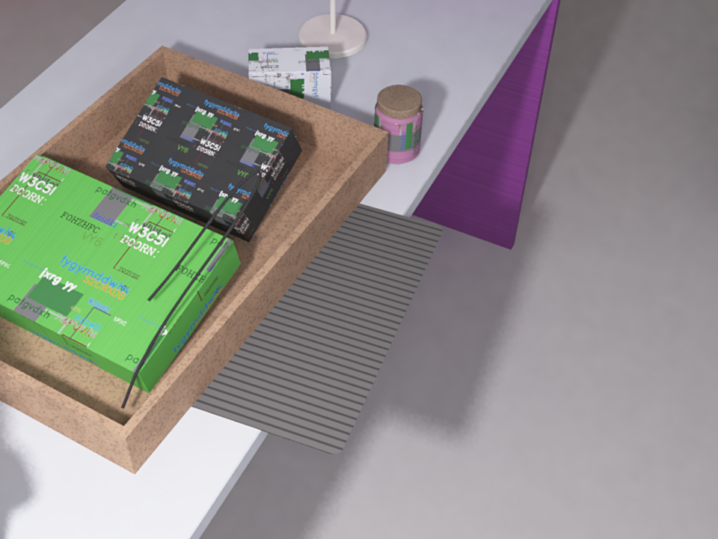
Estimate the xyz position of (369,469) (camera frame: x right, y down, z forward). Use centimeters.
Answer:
(2.1, 38.1, 200.4)

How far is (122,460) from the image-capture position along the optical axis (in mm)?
1189

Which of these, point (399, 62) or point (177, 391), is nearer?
point (177, 391)

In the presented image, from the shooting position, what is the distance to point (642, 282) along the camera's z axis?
2.35m

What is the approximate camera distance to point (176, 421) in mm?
1242

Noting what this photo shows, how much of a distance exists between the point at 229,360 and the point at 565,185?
1.45 metres

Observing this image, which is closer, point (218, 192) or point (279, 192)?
point (218, 192)

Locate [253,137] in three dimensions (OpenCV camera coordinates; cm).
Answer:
(-14.4, -18.0, 142.9)

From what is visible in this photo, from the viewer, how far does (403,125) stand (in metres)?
1.50

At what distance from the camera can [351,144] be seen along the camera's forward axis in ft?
5.05

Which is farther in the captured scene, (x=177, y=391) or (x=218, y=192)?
(x=218, y=192)

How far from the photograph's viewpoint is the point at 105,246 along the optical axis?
1.32 m

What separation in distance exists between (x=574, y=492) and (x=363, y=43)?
3.025 ft

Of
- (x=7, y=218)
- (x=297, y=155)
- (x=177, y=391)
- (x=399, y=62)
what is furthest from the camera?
(x=399, y=62)

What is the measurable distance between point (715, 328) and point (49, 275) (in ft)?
4.93

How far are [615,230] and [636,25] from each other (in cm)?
85.7

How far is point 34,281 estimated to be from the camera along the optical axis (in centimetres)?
130.5

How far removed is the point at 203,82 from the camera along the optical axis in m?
1.62

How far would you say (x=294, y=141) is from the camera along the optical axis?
1.45 meters

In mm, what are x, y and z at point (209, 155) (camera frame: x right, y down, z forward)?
(-205, -156, 1431)

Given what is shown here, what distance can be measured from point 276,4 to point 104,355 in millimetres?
839

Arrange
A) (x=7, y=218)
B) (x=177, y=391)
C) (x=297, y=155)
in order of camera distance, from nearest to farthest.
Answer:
(x=177, y=391) → (x=7, y=218) → (x=297, y=155)

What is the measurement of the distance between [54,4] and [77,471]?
7.069ft
